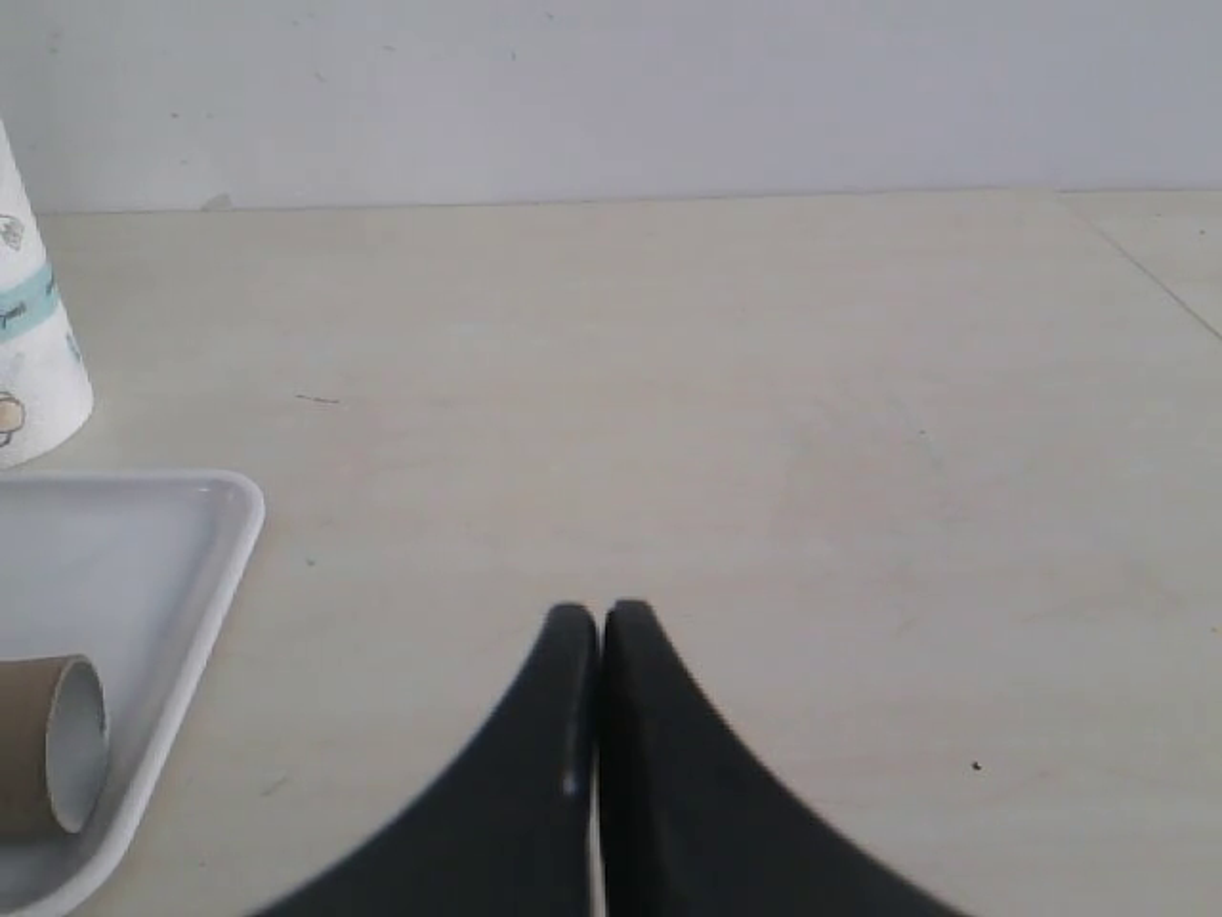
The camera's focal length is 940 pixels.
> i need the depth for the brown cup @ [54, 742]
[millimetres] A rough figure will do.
267
